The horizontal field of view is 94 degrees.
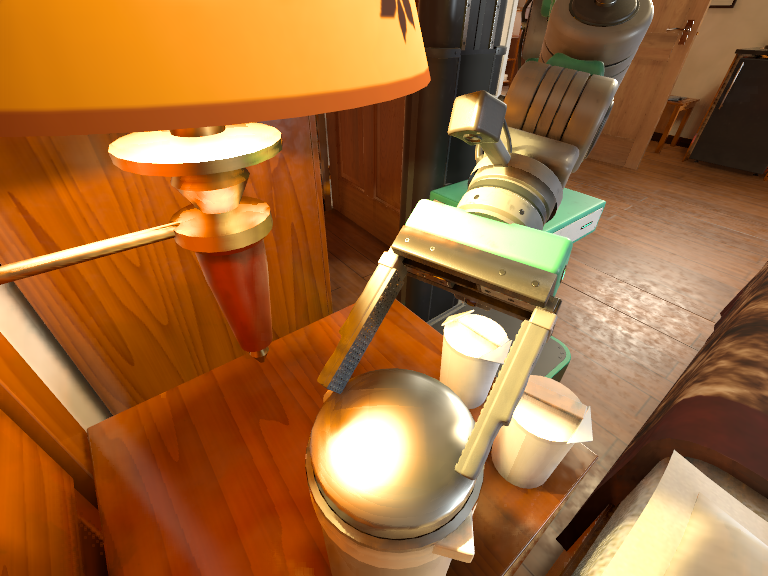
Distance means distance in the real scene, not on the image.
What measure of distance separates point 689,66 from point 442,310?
14.387ft

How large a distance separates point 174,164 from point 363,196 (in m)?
1.990

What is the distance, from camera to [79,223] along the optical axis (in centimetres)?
60.9

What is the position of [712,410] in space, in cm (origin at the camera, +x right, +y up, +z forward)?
(45.9, -17.1, 50.3)

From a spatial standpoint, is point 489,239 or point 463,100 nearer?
point 463,100

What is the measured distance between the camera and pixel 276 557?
1.194 feet

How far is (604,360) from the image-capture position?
140.2 centimetres

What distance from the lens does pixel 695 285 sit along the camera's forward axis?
5.952 feet

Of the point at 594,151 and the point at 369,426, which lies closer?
the point at 369,426

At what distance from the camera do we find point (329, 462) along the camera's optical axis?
0.729 feet

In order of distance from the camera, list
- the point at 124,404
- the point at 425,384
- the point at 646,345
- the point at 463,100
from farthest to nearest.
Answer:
the point at 646,345, the point at 124,404, the point at 425,384, the point at 463,100

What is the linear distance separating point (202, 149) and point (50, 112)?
10.0 centimetres

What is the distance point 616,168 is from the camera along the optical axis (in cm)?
325.1

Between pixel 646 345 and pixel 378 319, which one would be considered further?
pixel 646 345

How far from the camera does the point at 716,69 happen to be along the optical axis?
11.347 feet

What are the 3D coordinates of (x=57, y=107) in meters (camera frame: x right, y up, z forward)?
(-0.075, 0.041, 0.082)

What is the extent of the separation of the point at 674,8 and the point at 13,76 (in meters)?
3.956

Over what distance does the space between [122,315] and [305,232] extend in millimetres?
423

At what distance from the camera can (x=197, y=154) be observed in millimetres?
173

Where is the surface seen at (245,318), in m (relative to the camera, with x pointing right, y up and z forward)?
(-0.100, -0.022, 0.259)

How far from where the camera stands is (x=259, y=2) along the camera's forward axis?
0.302ft

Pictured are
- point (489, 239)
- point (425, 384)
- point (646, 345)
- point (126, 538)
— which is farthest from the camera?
point (646, 345)

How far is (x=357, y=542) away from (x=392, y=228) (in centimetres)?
182.4
